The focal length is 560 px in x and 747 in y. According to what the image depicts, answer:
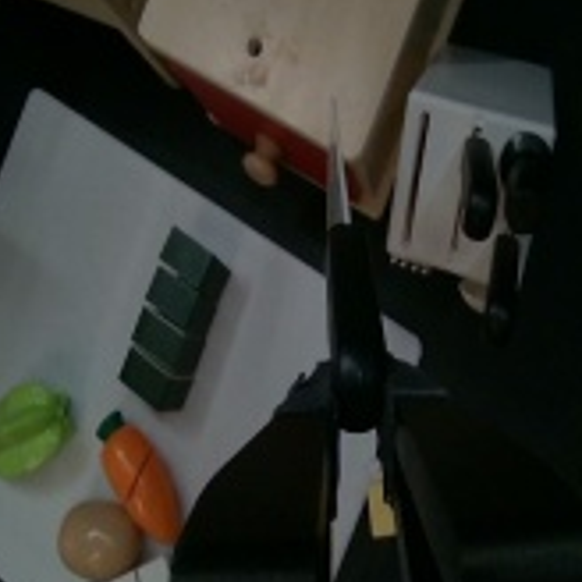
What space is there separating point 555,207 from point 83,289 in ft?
1.209

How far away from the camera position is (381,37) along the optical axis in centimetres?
31.4

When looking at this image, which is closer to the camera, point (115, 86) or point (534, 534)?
point (534, 534)

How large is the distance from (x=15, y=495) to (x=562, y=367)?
1.404 ft

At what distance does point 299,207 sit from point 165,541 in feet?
0.688

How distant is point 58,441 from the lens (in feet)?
1.418

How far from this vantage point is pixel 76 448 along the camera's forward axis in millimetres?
453

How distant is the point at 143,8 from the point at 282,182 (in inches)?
5.20

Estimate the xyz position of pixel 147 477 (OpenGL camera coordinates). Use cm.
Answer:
(-10.4, -10.2, -40.9)

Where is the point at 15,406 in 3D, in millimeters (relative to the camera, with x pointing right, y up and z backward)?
(-207, -66, -432)

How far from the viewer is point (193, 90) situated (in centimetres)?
38.8

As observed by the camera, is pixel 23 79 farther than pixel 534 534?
Yes

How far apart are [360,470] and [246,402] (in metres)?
0.093

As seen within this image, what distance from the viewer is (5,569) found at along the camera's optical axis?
45.8 centimetres

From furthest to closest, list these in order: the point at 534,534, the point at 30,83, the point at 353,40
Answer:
the point at 30,83 → the point at 353,40 → the point at 534,534

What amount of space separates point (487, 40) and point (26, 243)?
39.4cm

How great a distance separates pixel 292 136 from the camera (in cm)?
34.1

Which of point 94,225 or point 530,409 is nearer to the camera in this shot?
point 530,409

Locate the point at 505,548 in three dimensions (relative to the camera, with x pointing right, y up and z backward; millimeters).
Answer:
(28, -25, -71)

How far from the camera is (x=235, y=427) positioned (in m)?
0.420

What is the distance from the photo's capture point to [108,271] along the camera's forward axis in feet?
1.526

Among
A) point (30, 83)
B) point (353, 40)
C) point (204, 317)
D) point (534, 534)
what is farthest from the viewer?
point (30, 83)

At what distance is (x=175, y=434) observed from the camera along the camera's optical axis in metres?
0.432
